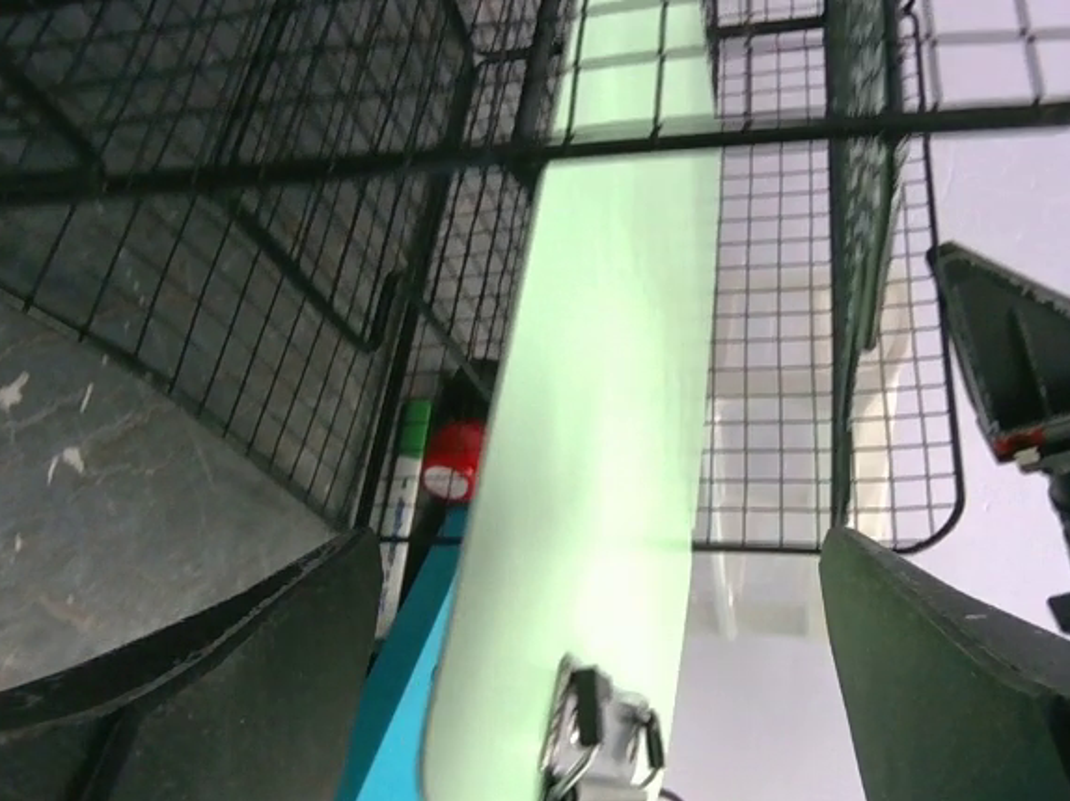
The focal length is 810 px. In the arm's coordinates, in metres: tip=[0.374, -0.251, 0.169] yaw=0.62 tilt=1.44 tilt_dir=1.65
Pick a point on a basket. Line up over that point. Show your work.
Basket: at (13, 125)
Spot straight below the gripper: (532, 550)
Gap right in the picture: about 0.002 m
Gap up in the picture: about 0.108 m
Picture right, in the arm's axes = (cos(yaw), sin(yaw)) = (cos(0.62), sin(0.62)) = (0.814, 0.581)
Picture up, in the arm's axes = (-sin(yaw), cos(yaw)) = (-0.581, 0.814)
Move = gap right * picture right + gap up * picture up = 0.002 * (0.814, 0.581) + 0.108 * (-0.581, 0.814) = (-0.061, 0.089) m
Target = tip + move = (0.374, -0.251) + (-0.061, 0.089) = (0.313, -0.162) m
Length of the move = sqrt((-0.061)^2 + 0.089^2) = 0.108 m
Lined up already (within 0.02 m)? 0.108 >= 0.02, so no
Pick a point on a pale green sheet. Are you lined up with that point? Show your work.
Pale green sheet: at (584, 503)
Spot straight below the gripper: (532, 550)
Gap right in the picture: about 0.028 m
Gap up in the picture: about 0.010 m
Picture right, in the arm's axes = (cos(yaw), sin(yaw)) = (cos(0.62), sin(0.62)) = (0.814, 0.581)
Picture up, in the arm's axes = (-sin(yaw), cos(yaw)) = (-0.581, 0.814)
Move = gap right * picture right + gap up * picture up = 0.028 * (0.814, 0.581) + 0.010 * (-0.581, 0.814) = (0.017, 0.024) m
Target = tip + move = (0.374, -0.251) + (0.017, 0.024) = (0.391, -0.227) m
Length of the move = sqrt(0.017^2 + 0.024^2) = 0.029 m
Lined up (within 0.02 m)? 0.029 >= 0.02, so no
